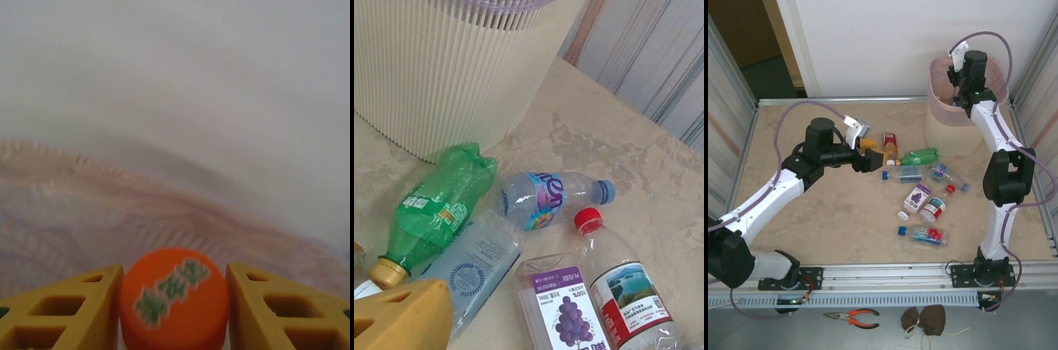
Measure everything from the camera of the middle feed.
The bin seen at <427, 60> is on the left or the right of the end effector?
left
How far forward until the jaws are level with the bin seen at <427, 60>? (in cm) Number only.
25.5
